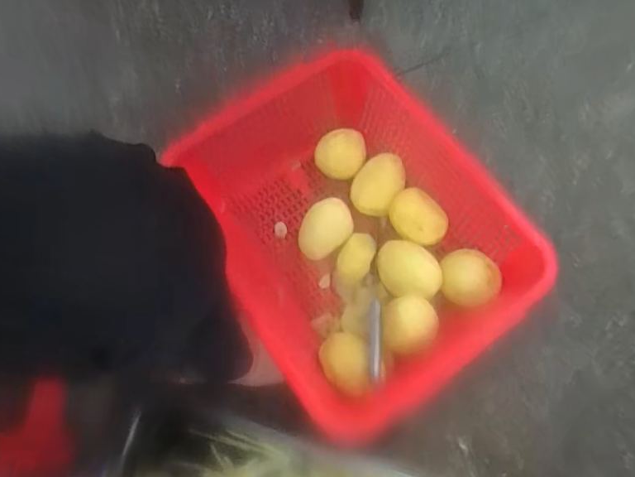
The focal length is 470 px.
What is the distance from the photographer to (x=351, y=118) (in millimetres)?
661

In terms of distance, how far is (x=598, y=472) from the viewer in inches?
21.17

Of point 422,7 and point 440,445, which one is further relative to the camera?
point 422,7

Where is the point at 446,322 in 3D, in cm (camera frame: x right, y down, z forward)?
(15.7, 10.3, 56.4)

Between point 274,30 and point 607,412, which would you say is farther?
point 274,30

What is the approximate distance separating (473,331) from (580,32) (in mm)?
488

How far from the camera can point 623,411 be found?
1.821 feet

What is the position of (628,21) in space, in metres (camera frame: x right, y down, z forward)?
(0.462, -0.322, 0.664)

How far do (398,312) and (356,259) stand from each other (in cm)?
10.3

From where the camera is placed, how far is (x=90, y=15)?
0.830 m

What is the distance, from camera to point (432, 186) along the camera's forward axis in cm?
62.9

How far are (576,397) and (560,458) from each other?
0.075 m

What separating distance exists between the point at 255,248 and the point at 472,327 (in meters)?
0.307

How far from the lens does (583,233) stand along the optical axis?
0.622 m

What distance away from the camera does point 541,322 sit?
589mm

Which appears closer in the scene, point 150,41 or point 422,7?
point 422,7

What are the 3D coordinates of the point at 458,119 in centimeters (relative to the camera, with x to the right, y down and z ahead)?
(20.8, -17.5, 67.8)

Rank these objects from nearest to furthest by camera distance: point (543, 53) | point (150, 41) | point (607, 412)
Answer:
point (607, 412) → point (543, 53) → point (150, 41)

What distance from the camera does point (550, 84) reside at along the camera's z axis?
2.141ft

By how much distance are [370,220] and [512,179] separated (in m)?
0.209

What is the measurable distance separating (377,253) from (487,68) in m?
0.331

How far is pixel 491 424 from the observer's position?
565mm

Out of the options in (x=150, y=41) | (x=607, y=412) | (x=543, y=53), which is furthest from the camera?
(x=150, y=41)
